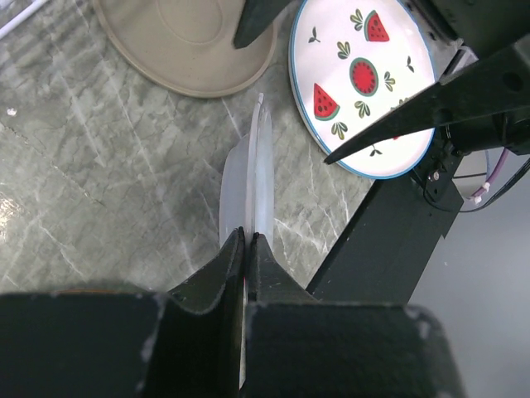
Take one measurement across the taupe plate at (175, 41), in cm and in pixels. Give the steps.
Actual span ≈ 12.4 cm
Opposite edges: (117, 48), (273, 48)
Apparent span = 273 − 117 = 156 px
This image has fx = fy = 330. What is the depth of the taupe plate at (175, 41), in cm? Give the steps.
Depth = focal length × actual span / apparent span = 330 × 12.4 / 156 = 26.2 cm
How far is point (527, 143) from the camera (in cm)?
31.7
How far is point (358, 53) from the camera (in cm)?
33.6
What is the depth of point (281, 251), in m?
0.290
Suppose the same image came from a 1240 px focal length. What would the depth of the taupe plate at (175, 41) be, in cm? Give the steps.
Depth = focal length × actual span / apparent span = 1240 × 12.4 / 156 = 98.6 cm
